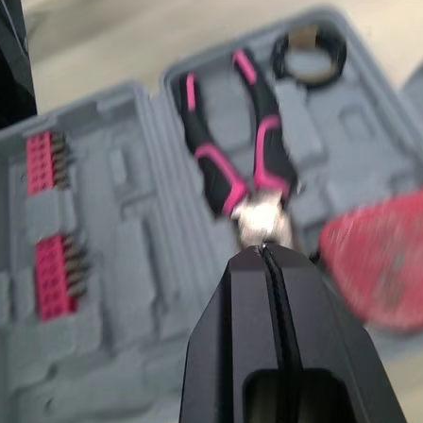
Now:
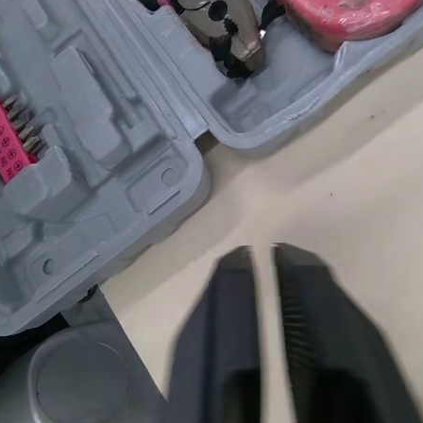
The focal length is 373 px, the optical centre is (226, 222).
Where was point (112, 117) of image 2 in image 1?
[152, 302]
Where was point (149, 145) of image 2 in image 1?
[174, 338]
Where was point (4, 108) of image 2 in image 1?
[63, 246]
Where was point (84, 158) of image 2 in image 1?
[116, 324]
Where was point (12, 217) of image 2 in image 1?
[36, 351]
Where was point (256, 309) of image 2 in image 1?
on the gripper
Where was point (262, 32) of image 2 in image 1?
hidden
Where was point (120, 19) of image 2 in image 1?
[186, 210]
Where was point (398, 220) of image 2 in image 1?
out of view
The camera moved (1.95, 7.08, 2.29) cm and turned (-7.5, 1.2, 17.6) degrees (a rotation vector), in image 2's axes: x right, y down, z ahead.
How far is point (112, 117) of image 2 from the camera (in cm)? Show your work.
In image 1: (152, 302)
Lens distortion: small
With the camera's turn undone = (152, 302) rotated by (7.5, -1.2, -17.6) degrees = (166, 272)
Shift in y = 272 − 117 = 155 px
Pixels from centre = 272 − 222 = 50 px
Depth = (focal length × move down − pixels from centre × move ahead) / shift = (373 × 7.08 − 50 × 2.29) / 155 = (2640.84 − 114.5) / 155 = 2526.34 / 155 = 16.3 cm
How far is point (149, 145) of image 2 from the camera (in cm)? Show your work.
In image 1: (174, 338)
Lens distortion: small
With the camera's turn undone = (174, 338) rotated by (7.5, -1.2, -17.6) degrees = (197, 298)
Shift in y = 298 − 145 = 153 px
Pixels from centre = 298 − 222 = 76 px
Depth = (focal length × move down − pixels from centre × move ahead) / shift = (373 × 7.08 − 76 × 2.29) / 153 = (2640.84 − 174.04) / 153 = 2466.8 / 153 = 16.1 cm
